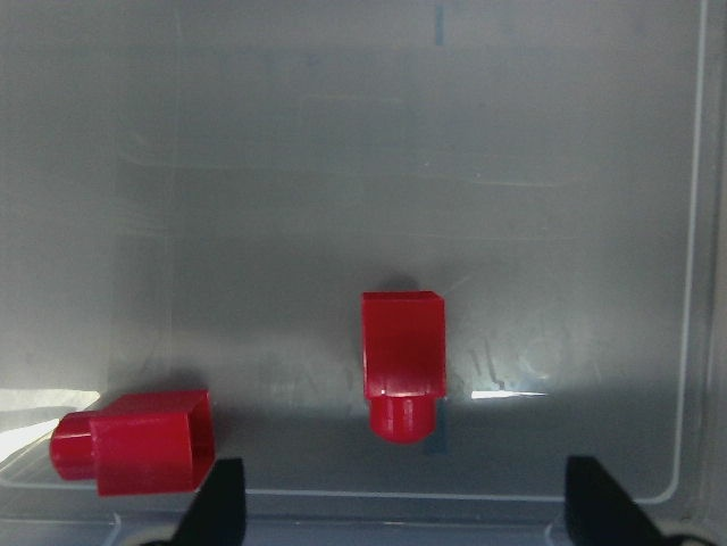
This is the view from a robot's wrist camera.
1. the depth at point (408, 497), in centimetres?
23.5 centimetres
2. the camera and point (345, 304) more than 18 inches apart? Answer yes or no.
no
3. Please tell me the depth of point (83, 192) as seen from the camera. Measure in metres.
0.225 metres
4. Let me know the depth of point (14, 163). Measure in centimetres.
22.4 centimetres
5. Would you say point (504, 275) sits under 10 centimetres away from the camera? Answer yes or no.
no
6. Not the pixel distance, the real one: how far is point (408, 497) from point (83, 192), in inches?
7.7 inches
